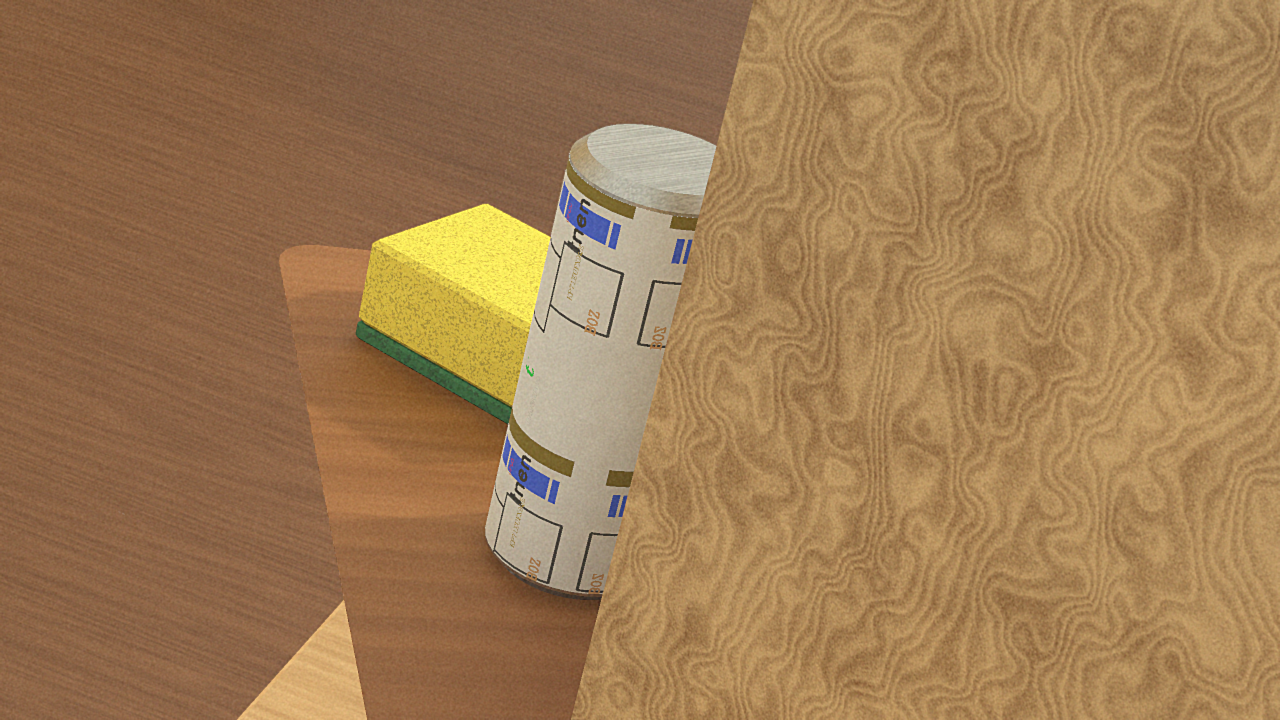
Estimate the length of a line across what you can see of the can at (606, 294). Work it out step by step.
Physical span ≈ 13.9 cm
Edge pixels: (533, 586), (649, 125)
Span in pixels = √((649 − 533)² + (586 − 125)²) = 475 px
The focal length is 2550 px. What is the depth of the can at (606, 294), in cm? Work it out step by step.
Distance = focal length × physical span ÷ span in pixels = 2550 × 13.9 ÷ 475 = 74.6 cm
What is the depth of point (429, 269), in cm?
84.0
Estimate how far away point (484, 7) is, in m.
3.31
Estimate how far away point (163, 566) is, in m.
2.03
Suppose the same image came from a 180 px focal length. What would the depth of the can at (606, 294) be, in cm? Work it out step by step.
Distance = focal length × physical span ÷ span in pixels = 180 × 13.9 ÷ 475 = 5.3 cm
